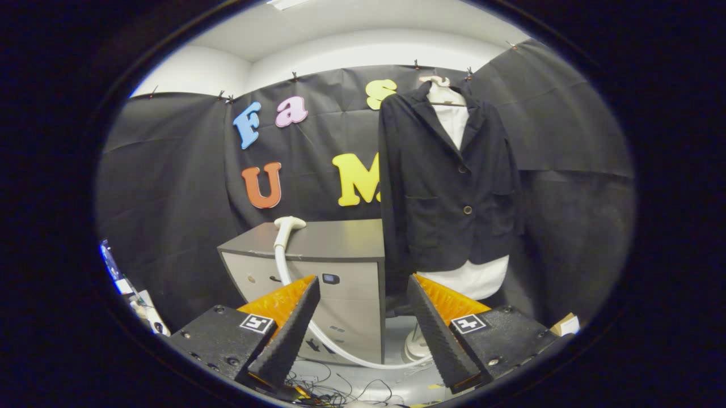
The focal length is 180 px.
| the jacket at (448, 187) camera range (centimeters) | 50.5 |
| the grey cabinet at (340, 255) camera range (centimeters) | 43.9 |
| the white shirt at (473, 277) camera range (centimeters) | 50.7 |
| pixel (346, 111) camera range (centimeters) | 94.2 |
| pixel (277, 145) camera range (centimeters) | 102.1 |
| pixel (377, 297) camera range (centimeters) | 46.8 |
